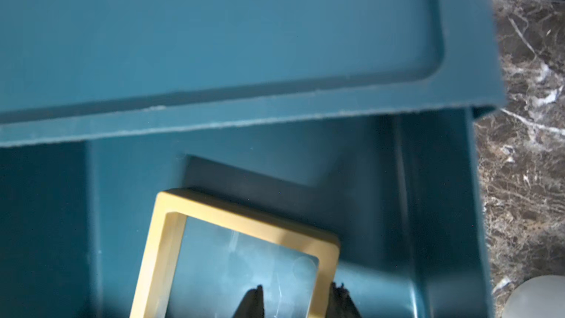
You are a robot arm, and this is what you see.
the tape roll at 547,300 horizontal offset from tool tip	Right: 21.2 centimeters.
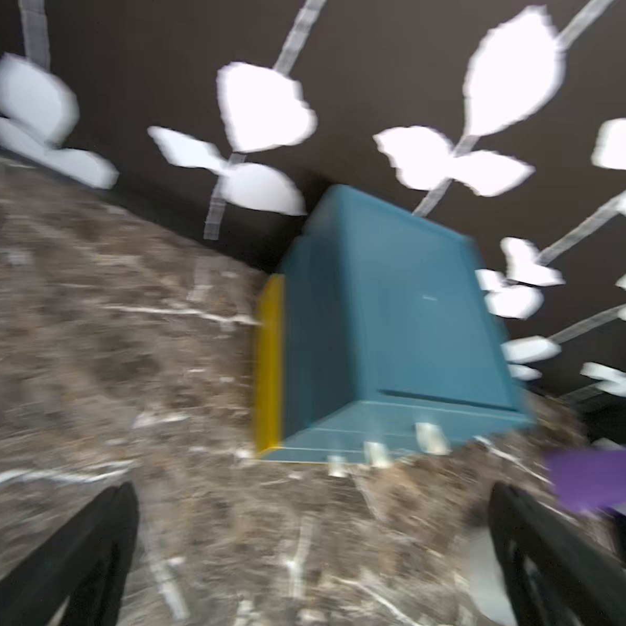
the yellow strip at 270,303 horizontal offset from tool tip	Left: 6.4 centimeters.
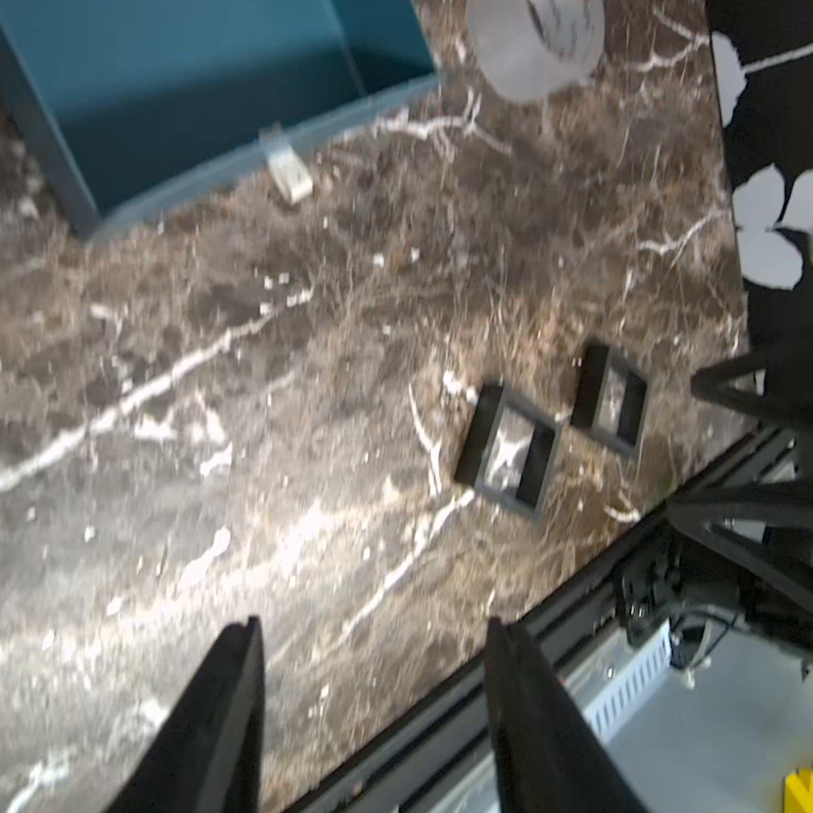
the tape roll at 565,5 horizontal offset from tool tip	Right: 13.5 centimeters.
